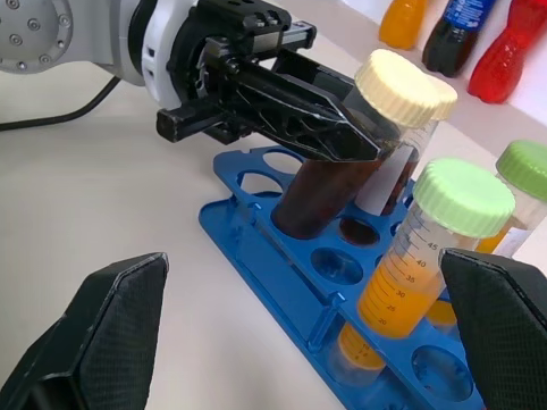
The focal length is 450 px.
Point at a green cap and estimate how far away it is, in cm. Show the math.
Position in the image: (457, 193)
Endpoints: (424, 172), (504, 223)
Size in pixels = √((504 - 424)² + (223 - 172)²) = 95 px
Real size ≈ 3.1 cm
Depth = focal length · real size / size in pixels = 450 · 3.1 / 95 = 14.7 cm
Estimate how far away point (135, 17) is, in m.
0.22
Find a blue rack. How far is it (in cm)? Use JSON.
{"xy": [309, 282], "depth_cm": 21.4}
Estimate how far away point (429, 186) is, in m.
0.15
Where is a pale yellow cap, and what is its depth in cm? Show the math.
Position in the image: (389, 81)
Endpoints: (364, 63), (431, 116)
Size in pixels = √((431 - 364)² + (116 - 63)²) = 85 px
Real size ≈ 3.7 cm
Depth = focal length · real size / size in pixels = 450 · 3.7 / 85 = 19.6 cm
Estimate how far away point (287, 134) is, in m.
0.20
